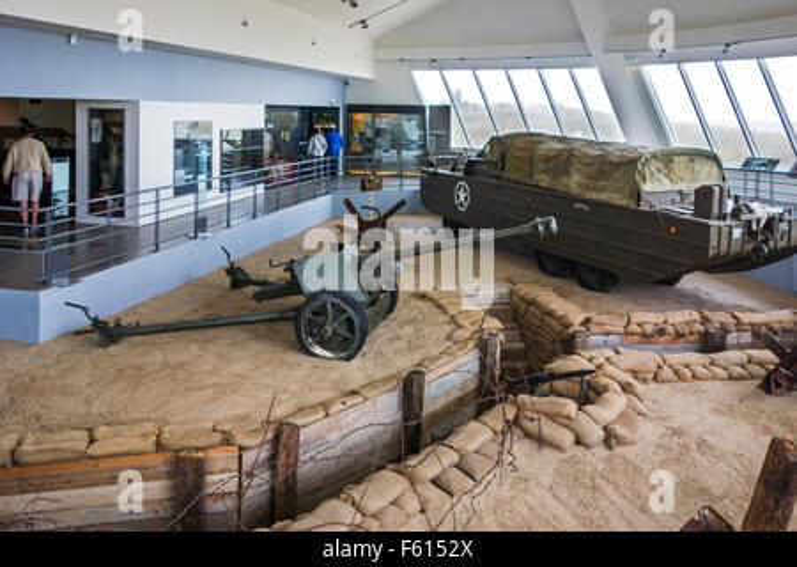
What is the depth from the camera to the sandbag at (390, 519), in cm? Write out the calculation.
Edges: (381, 528), (403, 510)
True span across the view ≈ 20.8 cm
Apparent span = √((403 - 381)² + (528 - 510)²) = 28 px
Focal length ≈ 790 px
Distance = focal length × true span / apparent span = 790 × 20.8 / 28 = 586.9 cm
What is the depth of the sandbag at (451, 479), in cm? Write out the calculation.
Edges: (442, 472), (467, 492)
True span across the view ≈ 25.3 cm
Apparent span = √((467 - 442)² + (492 - 472)²) = 32 px
Distance = focal length × true span / apparent span = 790 × 25.3 / 32 = 624.6 cm
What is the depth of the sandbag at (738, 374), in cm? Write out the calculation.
Edges: (726, 372), (748, 373)
True span across the view ≈ 24.1 cm
Apparent span = √((748 - 726)² + (373 - 372)²) = 22 px
Distance = focal length × true span / apparent span = 790 × 24.1 / 22 = 865.4 cm
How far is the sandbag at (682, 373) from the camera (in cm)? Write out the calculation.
Edges: (676, 365), (689, 382)
True span across the view ≈ 23.2 cm
Apparent span = √((689 - 676)² + (382 - 365)²) = 21 px
Distance = focal length × true span / apparent span = 790 × 23.2 / 21 = 872.8 cm
